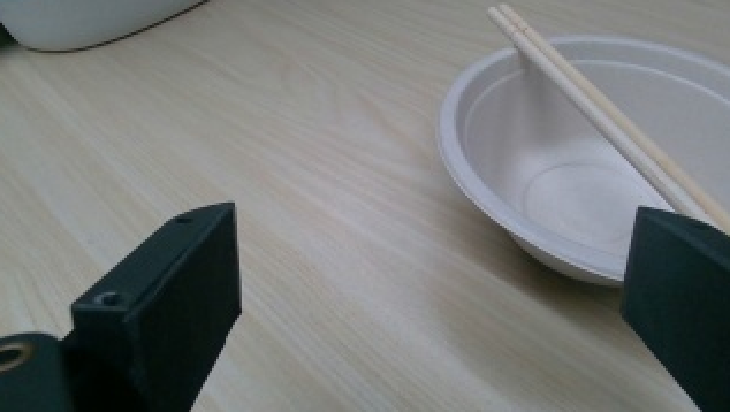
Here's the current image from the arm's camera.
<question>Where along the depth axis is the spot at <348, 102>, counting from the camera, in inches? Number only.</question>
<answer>10.6</answer>
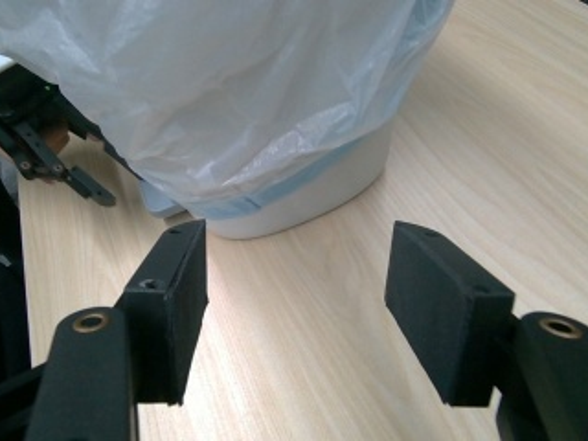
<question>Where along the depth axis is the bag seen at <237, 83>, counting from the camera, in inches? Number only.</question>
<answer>7.0</answer>
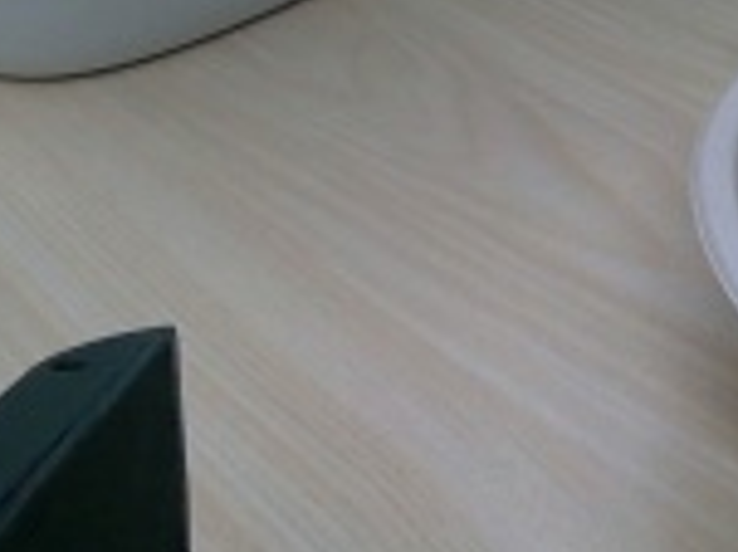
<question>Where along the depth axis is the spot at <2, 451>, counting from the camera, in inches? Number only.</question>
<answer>3.0</answer>
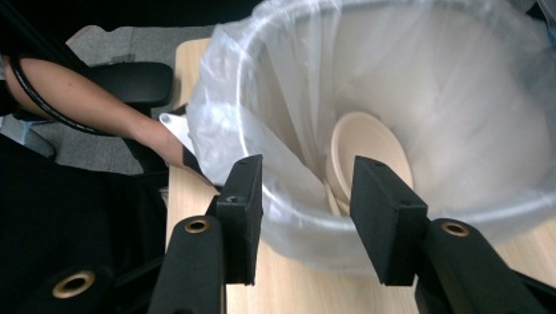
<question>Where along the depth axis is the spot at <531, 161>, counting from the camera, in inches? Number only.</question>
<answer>7.1</answer>
